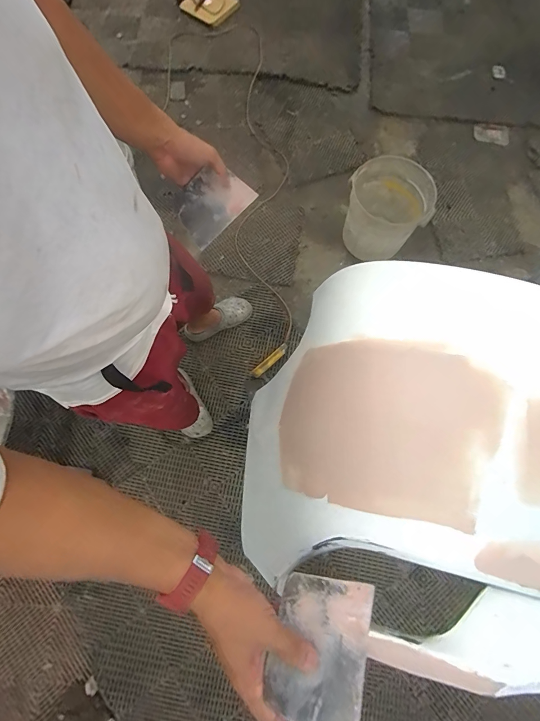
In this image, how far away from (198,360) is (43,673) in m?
1.15

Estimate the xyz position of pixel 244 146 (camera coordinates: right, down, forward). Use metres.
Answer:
(-0.122, -1.042, 1.742)

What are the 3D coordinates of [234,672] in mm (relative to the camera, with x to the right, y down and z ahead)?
(-34, 299, 344)

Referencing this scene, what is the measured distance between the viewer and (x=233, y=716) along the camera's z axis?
3.739 feet

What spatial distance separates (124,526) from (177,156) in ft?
1.76

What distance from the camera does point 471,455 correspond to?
38.9 cm

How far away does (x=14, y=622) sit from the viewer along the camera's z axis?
120.2 centimetres

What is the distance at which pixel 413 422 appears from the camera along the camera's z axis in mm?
425

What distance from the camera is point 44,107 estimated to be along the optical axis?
245mm

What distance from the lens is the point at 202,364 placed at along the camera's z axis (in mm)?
1452

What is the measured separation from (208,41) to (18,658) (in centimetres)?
276.0

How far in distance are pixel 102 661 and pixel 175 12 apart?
9.536ft

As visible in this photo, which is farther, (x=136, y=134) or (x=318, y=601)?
(x=136, y=134)

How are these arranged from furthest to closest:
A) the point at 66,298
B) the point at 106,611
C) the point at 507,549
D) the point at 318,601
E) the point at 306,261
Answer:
the point at 306,261
the point at 106,611
the point at 318,601
the point at 507,549
the point at 66,298

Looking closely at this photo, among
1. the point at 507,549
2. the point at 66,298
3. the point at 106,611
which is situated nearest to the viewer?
the point at 66,298

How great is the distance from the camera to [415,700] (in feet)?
3.86

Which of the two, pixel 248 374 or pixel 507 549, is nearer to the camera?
pixel 507 549

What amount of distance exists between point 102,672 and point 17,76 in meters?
1.55

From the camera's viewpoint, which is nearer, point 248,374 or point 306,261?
point 248,374

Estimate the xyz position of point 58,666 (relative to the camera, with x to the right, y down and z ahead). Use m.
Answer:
(-0.691, 0.996, 1.168)

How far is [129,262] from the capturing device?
377 mm

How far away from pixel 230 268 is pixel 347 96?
45.27 inches

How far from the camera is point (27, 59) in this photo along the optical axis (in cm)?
22.8
